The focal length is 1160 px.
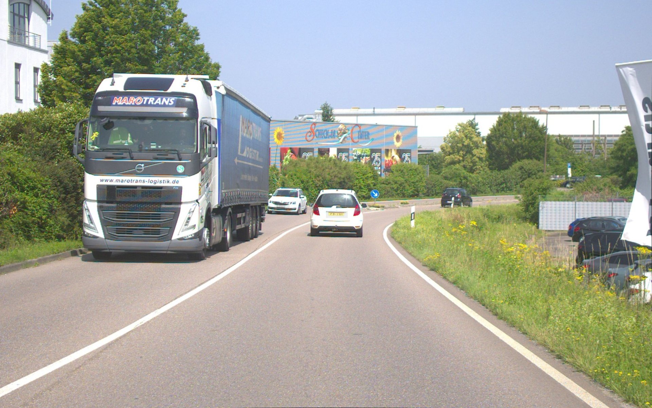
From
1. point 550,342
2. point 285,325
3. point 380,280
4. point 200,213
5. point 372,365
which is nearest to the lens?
point 372,365

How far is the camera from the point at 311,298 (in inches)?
646

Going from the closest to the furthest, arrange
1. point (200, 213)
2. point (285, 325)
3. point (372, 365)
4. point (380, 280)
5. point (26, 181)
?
point (372, 365) → point (285, 325) → point (380, 280) → point (200, 213) → point (26, 181)

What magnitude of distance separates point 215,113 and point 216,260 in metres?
3.09

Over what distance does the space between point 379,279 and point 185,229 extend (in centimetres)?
563

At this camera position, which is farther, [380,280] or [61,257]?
[61,257]

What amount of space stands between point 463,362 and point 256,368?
1.82m

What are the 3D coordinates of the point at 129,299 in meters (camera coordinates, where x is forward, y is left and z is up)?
(16.12, 2.69, -1.37)

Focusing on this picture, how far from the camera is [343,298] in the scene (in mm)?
16415

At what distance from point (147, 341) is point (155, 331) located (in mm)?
866

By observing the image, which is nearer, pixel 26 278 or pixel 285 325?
pixel 285 325

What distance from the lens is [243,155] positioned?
29126 mm

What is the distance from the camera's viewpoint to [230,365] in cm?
997

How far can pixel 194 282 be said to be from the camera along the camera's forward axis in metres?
18.8

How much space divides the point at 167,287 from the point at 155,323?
16.7 ft

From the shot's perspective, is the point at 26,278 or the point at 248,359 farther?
the point at 26,278

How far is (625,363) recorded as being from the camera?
9528 millimetres

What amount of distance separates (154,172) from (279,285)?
6.32 meters

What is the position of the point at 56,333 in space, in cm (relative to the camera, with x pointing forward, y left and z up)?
(1244, 286, -141)

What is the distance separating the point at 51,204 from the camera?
2660cm

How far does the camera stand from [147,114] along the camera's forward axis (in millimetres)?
23983

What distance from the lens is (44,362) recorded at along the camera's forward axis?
33.4 ft

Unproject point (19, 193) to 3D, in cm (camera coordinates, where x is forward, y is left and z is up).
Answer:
(2585, 677, 14)
